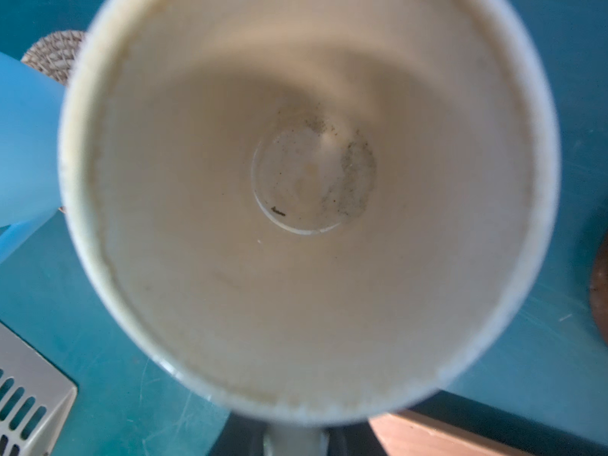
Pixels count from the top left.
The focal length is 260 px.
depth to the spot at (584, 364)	14.1 centimetres
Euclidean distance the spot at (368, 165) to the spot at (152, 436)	23.8 centimetres
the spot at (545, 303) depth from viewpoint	13.8 centimetres
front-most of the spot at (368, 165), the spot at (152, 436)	The spot at (368, 165)
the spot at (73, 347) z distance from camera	19.2 centimetres
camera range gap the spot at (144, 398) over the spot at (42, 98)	9.3 centimetres
